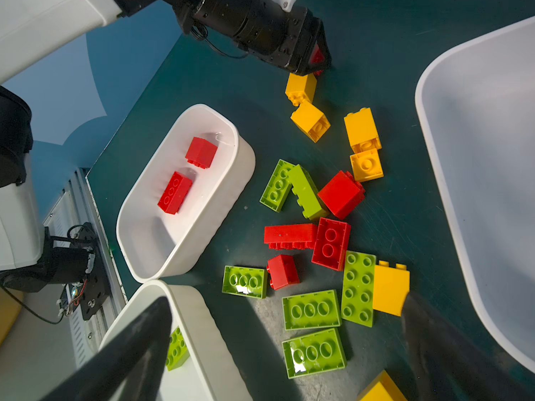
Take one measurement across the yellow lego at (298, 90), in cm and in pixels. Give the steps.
Actual size: about 4.4 cm
Edges: (285, 90), (315, 90)
Size in pixels = 315 - 285 = 30 px
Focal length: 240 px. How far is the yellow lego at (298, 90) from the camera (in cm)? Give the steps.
Distance = focal length * actual size / size in pixels = 240 * 4.4 / 30 = 35.2 cm
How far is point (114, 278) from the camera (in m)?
0.46
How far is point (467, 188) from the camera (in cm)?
23.7
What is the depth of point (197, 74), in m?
0.54
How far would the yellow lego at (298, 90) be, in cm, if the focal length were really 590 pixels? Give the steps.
Distance = focal length * actual size / size in pixels = 590 * 4.4 / 30 = 86.5 cm
